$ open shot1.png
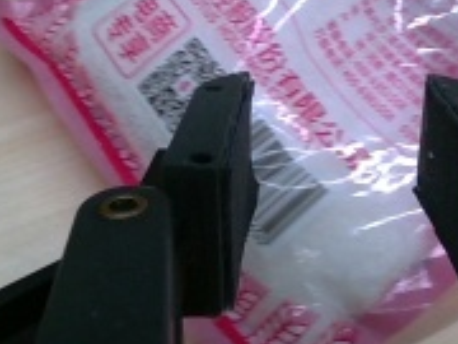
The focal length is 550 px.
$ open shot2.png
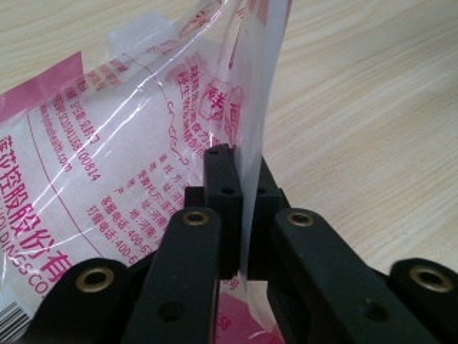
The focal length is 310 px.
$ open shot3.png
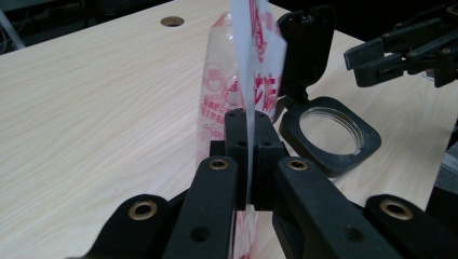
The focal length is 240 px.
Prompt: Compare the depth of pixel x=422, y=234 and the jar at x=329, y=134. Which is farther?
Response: the jar at x=329, y=134

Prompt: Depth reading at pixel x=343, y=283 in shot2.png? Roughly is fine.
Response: about 6 centimetres

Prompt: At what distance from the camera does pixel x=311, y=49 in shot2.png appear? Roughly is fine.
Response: about 20 centimetres

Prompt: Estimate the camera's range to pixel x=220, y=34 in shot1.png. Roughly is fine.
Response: about 16 centimetres

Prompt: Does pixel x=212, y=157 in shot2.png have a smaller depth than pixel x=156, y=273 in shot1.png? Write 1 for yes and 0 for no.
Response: 0

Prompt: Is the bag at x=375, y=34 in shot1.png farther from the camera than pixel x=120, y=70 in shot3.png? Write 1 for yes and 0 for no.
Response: 0

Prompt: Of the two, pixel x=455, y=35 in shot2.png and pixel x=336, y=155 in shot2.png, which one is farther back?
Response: pixel x=455, y=35 in shot2.png

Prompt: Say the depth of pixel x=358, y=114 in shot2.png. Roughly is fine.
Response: about 17 centimetres

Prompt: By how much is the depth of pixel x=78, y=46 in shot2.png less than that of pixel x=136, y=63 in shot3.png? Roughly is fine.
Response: 22 centimetres

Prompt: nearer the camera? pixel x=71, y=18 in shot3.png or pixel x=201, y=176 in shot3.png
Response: pixel x=201, y=176 in shot3.png

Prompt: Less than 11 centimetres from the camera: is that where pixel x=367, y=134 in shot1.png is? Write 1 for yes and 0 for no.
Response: 0

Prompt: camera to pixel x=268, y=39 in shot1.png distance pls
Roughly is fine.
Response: about 15 centimetres

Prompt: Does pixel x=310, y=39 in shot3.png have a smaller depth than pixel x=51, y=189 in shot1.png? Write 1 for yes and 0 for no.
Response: 0

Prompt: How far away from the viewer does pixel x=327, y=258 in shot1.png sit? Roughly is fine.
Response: about 14 centimetres

